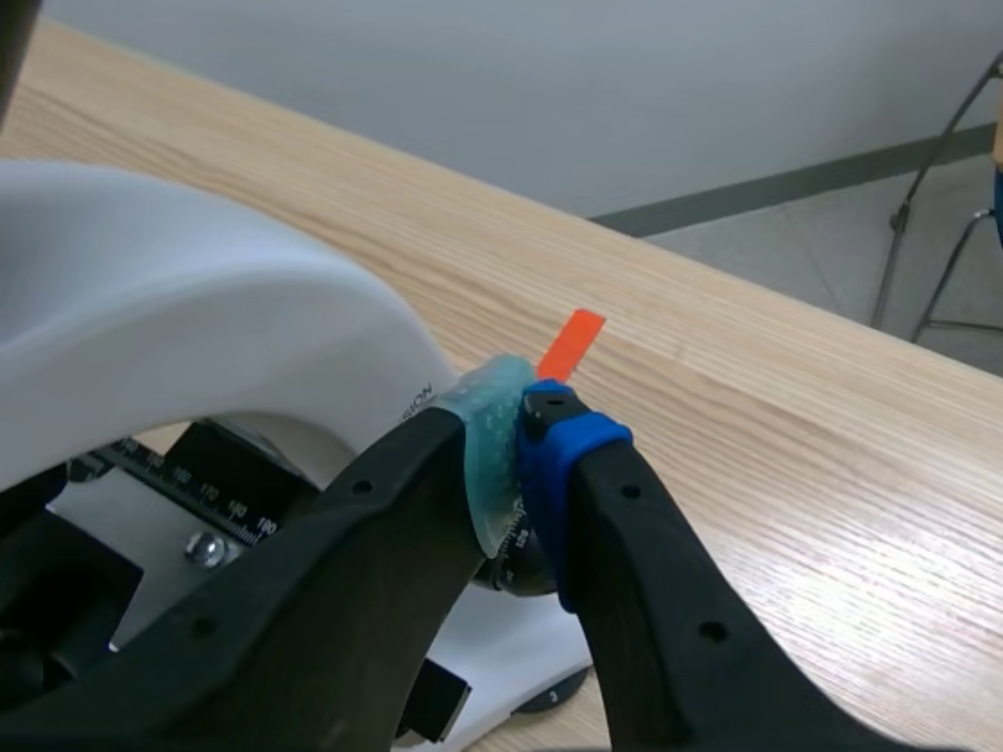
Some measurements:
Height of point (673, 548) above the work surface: 0.277 m
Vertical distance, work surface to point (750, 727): 0.292 m
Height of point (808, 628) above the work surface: 0.000 m
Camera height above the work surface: 0.354 m
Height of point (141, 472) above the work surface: 0.186 m
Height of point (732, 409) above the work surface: 0.000 m
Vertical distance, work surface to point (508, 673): 0.052 m
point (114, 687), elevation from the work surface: 0.295 m
